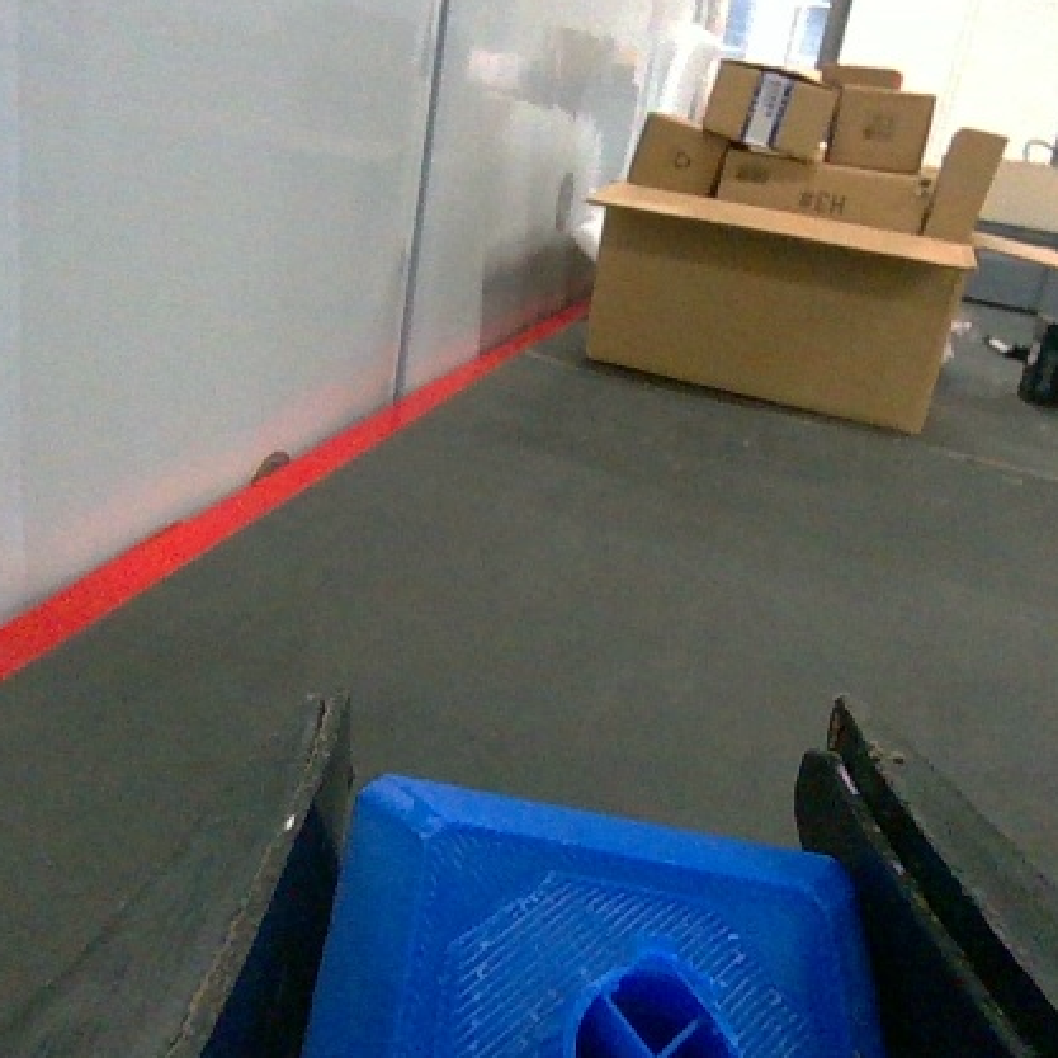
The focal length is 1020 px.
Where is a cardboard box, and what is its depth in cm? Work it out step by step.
Location: (764, 107)
Edge pixels: (711, 92), (828, 125)
Size in pixels = sqrt((828 - 711)**2 + (125 - 92)**2) = 122 px
Real size ~ 15.5 cm
Distance = focal length * real size / size in pixels = 1020 * 15.5 / 122 = 129.6 cm
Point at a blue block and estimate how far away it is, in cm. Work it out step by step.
Location: (516, 932)
Edge pixels: (333, 920), (856, 920)
Size in pixels = 856 - 333 = 523 px
Real size ~ 3.9 cm
Distance = focal length * real size / size in pixels = 1020 * 3.9 / 523 = 7.6 cm
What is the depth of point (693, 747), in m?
0.59
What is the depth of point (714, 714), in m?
0.63
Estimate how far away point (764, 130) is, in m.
1.31
